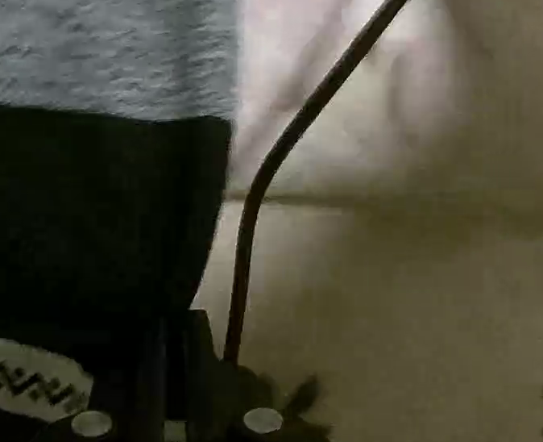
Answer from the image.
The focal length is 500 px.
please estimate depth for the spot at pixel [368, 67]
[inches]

Its depth is about 6.1 in.

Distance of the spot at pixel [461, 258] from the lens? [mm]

About 157 mm from the camera.

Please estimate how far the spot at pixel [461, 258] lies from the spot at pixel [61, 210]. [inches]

Best guess: 4.9 in.

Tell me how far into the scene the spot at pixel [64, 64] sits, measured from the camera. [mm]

Roughly 120 mm from the viewpoint.

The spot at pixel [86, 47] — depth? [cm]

Roughly 12.2 cm from the viewpoint.

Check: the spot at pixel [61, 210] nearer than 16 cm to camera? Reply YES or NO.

YES

